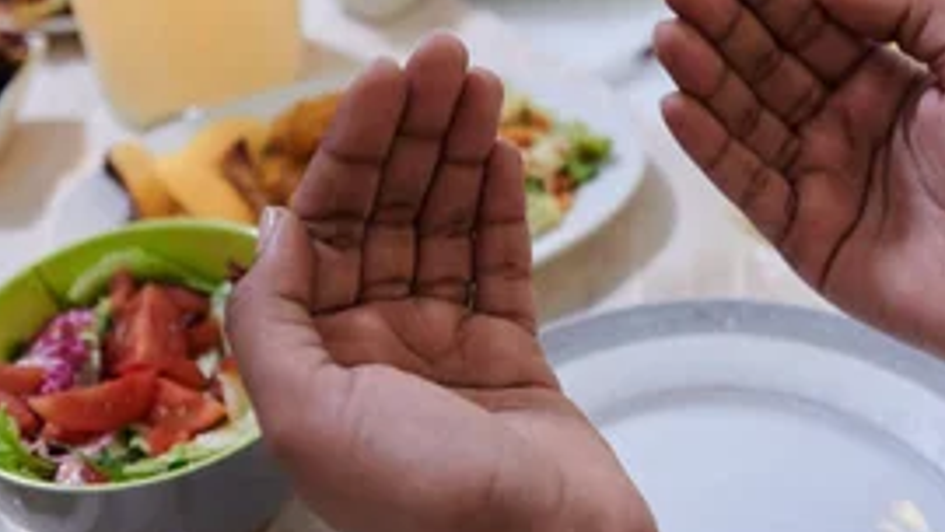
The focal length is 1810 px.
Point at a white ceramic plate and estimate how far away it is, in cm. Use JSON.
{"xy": [551, 92], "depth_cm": 89.7}
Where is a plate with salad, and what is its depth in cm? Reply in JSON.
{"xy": [299, 120], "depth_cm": 83.6}
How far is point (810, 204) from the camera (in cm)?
73.7
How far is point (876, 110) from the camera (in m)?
0.733
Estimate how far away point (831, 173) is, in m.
0.738
